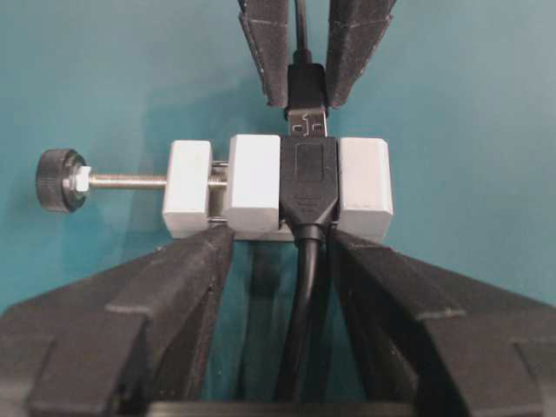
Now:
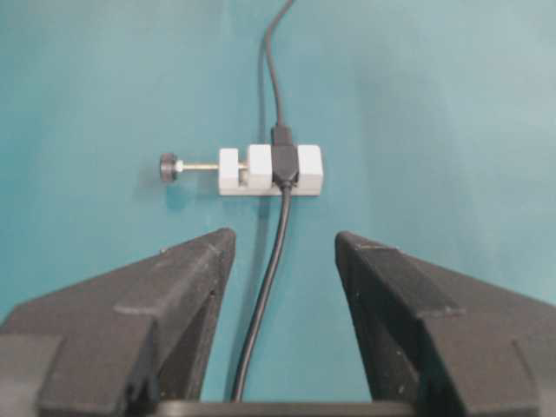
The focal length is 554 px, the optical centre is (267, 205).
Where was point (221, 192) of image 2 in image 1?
[172, 234]
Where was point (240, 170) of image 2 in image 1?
[212, 191]
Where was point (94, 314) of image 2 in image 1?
on the gripper
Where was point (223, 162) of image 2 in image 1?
[177, 173]
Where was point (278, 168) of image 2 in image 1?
[293, 194]
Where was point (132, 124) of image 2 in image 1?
[16, 74]
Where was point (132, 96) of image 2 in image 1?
[24, 17]
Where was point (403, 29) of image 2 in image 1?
out of view
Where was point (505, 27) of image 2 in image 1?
out of view
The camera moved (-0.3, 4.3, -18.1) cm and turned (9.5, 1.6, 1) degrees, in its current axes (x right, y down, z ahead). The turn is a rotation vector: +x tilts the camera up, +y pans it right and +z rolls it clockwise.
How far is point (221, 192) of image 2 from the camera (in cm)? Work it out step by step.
In image 1: (172, 234)
Lens distortion: small
Without the rotation = (172, 234) rotated by (-9.5, -1.6, -1) degrees = (155, 330)
Parallax in y = 330 - 192 = 138 px
Pixels from centre = 330 - 205 = 125 px
Depth = (focal length * move down - pixels from centre * move ahead) / parallax = (554 * 4.3 - 125 * (-18.1)) / 138 = (2382.2 - (-2262.5)) / 138 = 4644.7 / 138 = 33.7 cm
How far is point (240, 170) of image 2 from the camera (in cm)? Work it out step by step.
In image 1: (212, 191)
Lens distortion: small
Without the rotation = (212, 191) rotated by (-9.5, -1.6, -1) degrees = (196, 285)
Parallax in y = 285 - 170 = 115 px
Pixels from centre = 285 - 205 = 80 px
Depth = (focal length * move down - pixels from centre * move ahead) / parallax = (554 * 4.3 - 80 * (-18.1)) / 115 = (2382.2 - (-1448)) / 115 = 3830.2 / 115 = 33.3 cm
